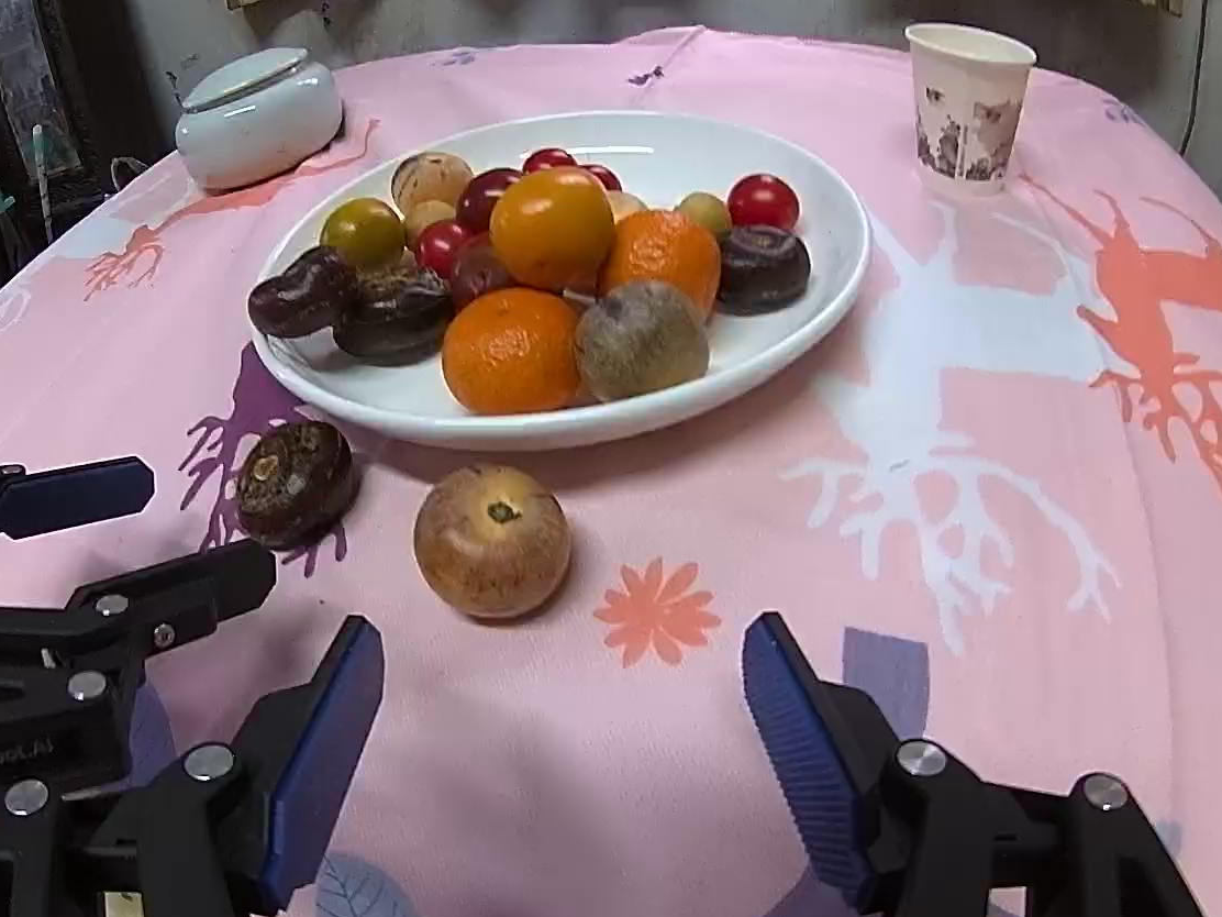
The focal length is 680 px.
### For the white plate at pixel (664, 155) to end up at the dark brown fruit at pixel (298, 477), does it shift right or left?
left

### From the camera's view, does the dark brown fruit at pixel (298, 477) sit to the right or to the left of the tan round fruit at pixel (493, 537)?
left

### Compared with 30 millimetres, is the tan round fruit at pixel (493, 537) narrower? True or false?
false

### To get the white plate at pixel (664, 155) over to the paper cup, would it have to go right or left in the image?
right

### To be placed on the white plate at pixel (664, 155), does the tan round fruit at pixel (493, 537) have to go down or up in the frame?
up

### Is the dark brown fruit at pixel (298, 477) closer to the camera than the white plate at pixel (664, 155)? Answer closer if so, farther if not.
closer

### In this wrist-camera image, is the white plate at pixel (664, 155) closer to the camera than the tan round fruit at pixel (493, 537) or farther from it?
farther

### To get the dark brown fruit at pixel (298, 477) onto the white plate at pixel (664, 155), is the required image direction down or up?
up

